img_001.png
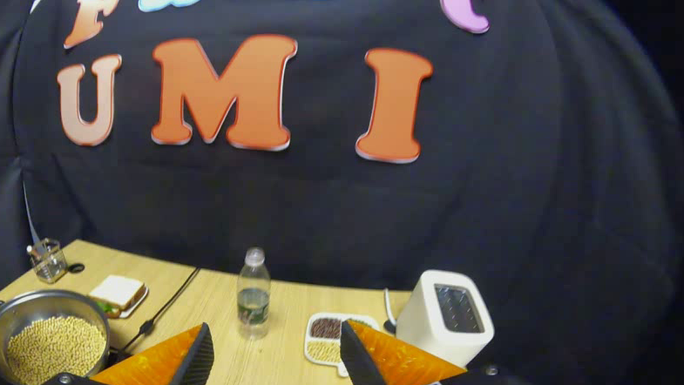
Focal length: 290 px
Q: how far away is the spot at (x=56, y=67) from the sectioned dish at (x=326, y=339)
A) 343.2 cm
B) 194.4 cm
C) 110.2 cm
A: C) 110.2 cm
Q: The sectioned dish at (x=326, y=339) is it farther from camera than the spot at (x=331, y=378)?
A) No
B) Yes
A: B) Yes
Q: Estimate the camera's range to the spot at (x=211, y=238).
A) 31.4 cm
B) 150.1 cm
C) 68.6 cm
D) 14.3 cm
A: C) 68.6 cm
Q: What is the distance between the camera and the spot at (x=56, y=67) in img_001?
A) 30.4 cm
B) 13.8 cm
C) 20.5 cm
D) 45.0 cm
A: D) 45.0 cm
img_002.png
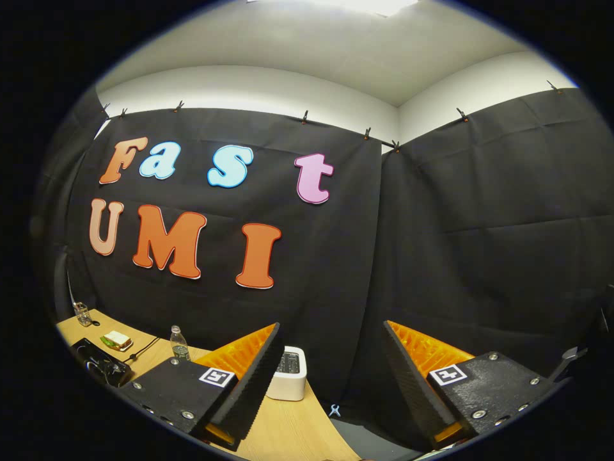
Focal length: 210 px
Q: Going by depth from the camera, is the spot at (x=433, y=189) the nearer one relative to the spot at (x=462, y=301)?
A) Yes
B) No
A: B) No
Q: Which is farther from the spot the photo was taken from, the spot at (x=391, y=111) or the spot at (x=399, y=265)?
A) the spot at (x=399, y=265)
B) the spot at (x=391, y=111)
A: B) the spot at (x=391, y=111)
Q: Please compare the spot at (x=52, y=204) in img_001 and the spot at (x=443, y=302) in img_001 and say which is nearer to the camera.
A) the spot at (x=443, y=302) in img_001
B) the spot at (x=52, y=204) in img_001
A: A) the spot at (x=443, y=302) in img_001
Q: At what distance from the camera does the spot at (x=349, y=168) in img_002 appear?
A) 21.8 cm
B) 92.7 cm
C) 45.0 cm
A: B) 92.7 cm
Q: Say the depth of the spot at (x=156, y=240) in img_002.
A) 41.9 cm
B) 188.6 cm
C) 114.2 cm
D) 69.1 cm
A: D) 69.1 cm
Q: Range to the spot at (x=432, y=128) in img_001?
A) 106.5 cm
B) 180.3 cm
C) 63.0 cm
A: C) 63.0 cm
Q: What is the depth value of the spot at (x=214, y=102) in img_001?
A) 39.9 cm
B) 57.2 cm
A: B) 57.2 cm
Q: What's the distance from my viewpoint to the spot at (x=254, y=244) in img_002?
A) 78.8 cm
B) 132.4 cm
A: A) 78.8 cm
